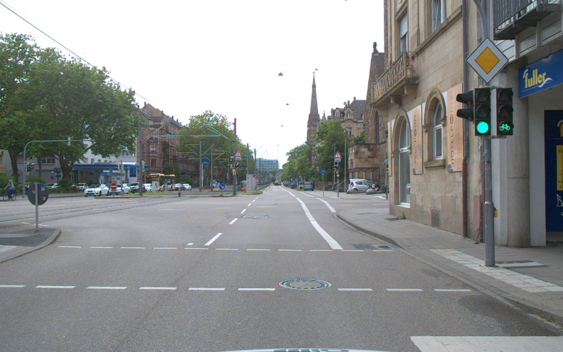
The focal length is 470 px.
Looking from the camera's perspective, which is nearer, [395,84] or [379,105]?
[395,84]

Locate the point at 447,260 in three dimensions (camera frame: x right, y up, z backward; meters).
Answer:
(3.13, -1.61, -9.20)

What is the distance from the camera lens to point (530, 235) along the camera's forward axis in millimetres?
10547

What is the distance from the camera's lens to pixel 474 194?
38.8ft

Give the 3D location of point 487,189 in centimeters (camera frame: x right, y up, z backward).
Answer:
(475, -36, -1117)

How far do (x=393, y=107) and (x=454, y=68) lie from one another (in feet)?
21.8

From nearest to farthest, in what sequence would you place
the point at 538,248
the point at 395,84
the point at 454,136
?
the point at 538,248 < the point at 454,136 < the point at 395,84

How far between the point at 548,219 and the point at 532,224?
370 mm

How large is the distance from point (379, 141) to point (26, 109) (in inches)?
2043

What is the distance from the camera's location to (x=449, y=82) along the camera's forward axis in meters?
13.4

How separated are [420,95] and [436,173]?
113 inches

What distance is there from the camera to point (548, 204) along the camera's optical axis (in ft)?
35.4

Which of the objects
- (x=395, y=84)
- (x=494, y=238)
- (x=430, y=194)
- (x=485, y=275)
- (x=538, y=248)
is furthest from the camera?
(x=395, y=84)

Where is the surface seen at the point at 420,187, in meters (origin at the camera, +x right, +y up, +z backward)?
(4.56, -0.47, -16.07)

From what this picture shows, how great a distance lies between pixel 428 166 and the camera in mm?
15088

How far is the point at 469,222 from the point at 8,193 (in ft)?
177

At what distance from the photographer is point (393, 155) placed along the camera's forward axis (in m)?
19.6

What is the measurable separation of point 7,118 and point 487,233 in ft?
236

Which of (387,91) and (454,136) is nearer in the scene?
(454,136)

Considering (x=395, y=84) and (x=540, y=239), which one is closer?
(x=540, y=239)

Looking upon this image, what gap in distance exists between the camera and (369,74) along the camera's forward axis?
7667cm

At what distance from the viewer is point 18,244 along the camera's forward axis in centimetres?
1040

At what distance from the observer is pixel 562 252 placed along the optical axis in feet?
31.3
